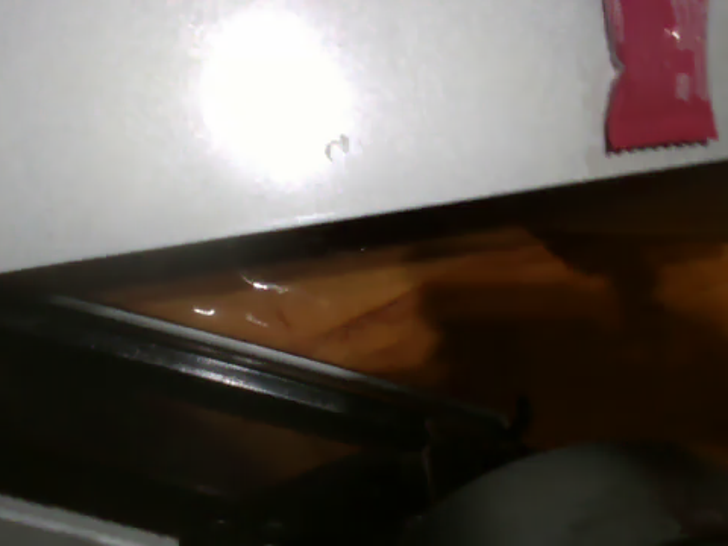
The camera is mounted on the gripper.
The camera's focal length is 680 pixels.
[request] Depth reading at the surface at (702, 85) (mm)?
[reply] 170 mm
[request] What's the range from the camera to the pink-red sticker at (660, 75) (mm)?
[reply] 169 mm
[request] How much distance lies between the surface at (161, 200) and the pink-red sticker at (660, 75), point to point (mm)?
[reply] 128 mm
[request] What's the range from the camera to the surface at (40, 381) (mm)?
[reply] 416 mm
[request] the depth at the surface at (161, 200) (mm)?
[reply] 177 mm
